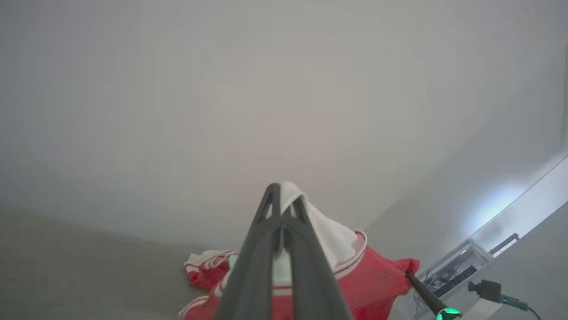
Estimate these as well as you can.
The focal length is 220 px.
(1) Tell me the distance from the viewpoint to the point at <151, 108>. I need it in millimeters. No need to be exact.
Solution: Roughly 323 millimetres.
(2) Tell me the distance from the viewpoint to the point at <91, 147>. I need it in millimeters. No need to be exact.
Solution: Roughly 329 millimetres.
(3) Tell me the distance from the viewpoint to the point at <122, 90>. I need it in millimeters. No need to be exact.
Solution: Roughly 302 millimetres.
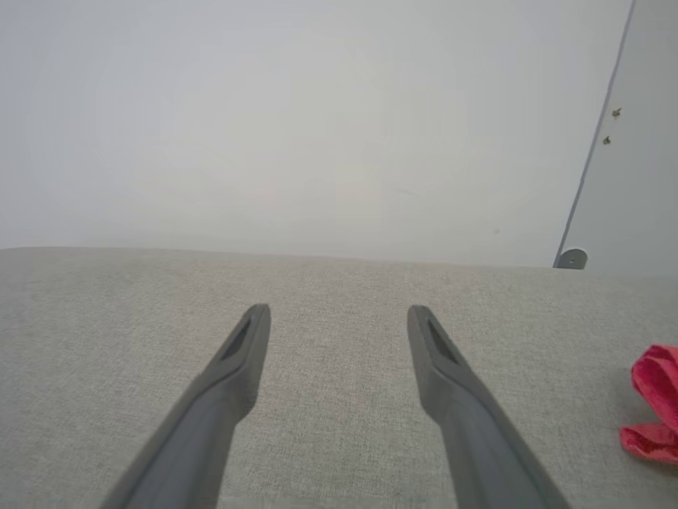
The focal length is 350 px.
(4) Tell me the distance from the viewpoint to the point at <535, 435>. I need it in millimeters. No need to be exact.
Solution: Roughly 210 millimetres.
(5) Tell me the distance from the viewpoint to the point at <461, 382>. I need it in millimeters. No need to be exact.
Solution: Roughly 73 millimetres.
(6) Tell me the distance from the viewpoint to the point at <441, 479>. I need it in millimeters. No need to be exact.
Solution: Roughly 192 millimetres.
